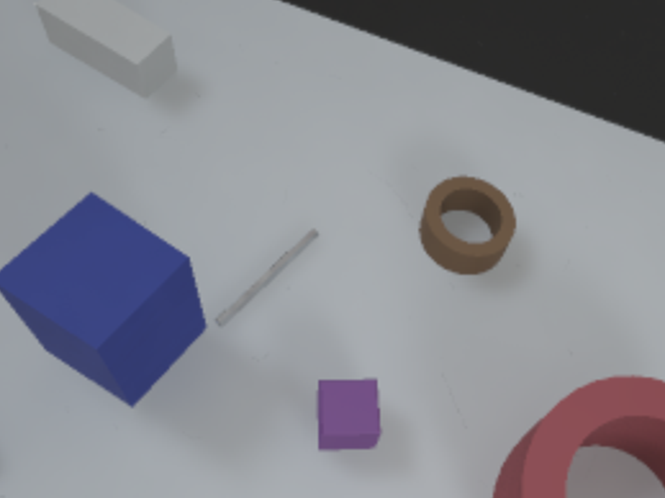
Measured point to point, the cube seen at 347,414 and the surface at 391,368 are 46mm apart.
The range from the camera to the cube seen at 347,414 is 296mm.
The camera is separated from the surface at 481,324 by 350mm.
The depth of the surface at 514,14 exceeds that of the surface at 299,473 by 1535mm.
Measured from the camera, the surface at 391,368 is 335mm away.
